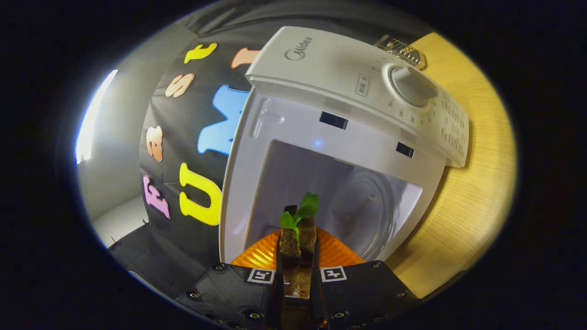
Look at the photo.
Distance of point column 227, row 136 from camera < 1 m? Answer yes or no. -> Yes
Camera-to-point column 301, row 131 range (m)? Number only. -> 0.112
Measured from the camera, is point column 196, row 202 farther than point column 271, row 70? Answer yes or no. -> Yes
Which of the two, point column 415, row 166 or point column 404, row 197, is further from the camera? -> point column 404, row 197
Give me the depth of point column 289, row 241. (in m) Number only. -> 0.106
